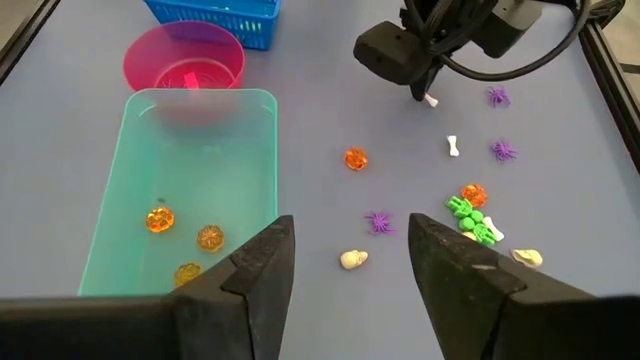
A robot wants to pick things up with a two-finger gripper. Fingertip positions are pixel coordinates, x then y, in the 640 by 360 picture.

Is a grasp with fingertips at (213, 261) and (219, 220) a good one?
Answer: Yes

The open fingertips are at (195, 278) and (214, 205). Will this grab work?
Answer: No

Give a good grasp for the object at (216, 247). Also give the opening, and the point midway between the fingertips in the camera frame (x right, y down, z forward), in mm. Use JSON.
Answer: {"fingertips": [[184, 241], [236, 242]], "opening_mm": 45, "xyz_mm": [-96, 56, 289]}

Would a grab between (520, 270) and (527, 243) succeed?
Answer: Yes

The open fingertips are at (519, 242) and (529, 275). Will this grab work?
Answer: Yes

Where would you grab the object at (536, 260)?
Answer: [[520, 241], [528, 277]]

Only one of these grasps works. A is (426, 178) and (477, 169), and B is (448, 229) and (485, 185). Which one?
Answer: B

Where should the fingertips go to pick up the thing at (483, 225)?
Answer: [[463, 179], [485, 251]]

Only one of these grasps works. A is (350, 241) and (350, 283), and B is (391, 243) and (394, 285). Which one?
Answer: A

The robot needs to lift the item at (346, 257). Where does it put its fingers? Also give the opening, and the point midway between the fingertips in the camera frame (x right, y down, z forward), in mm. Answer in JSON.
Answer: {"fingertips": [[352, 242], [357, 281]], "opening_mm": 35, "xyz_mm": [32, 74, 292]}

